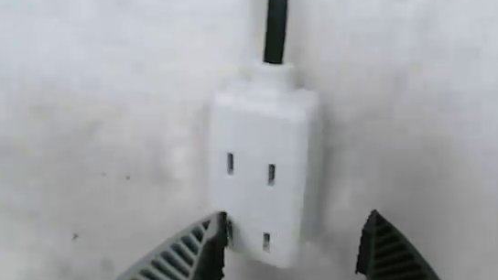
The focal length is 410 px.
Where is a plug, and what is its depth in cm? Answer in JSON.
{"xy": [266, 122], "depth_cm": 10.5}
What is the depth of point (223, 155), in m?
0.11
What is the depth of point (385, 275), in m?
0.10
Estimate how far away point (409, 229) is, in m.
0.14
